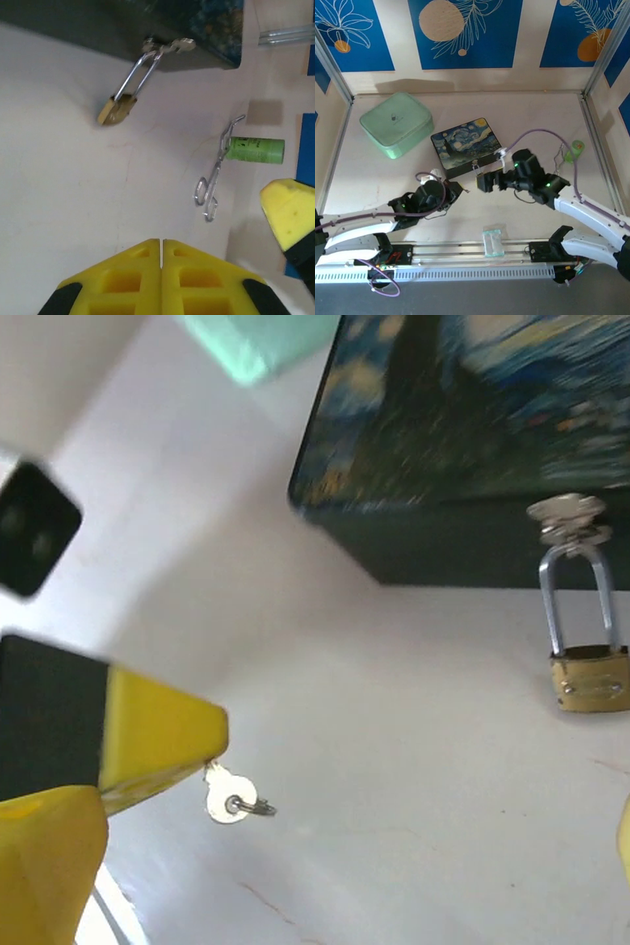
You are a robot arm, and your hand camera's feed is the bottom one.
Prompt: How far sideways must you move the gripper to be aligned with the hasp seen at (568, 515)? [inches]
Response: About 2.8 inches to the right.

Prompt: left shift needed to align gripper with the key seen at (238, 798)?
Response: Yes.

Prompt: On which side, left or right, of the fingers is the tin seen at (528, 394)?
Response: The tin seen at (528, 394)? right.

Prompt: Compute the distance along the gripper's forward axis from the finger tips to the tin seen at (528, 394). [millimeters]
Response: That'd be 141 millimeters.

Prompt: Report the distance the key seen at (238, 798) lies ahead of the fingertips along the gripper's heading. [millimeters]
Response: 58 millimeters ahead.

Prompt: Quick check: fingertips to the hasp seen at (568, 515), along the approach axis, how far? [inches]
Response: Approximately 4.3 inches.

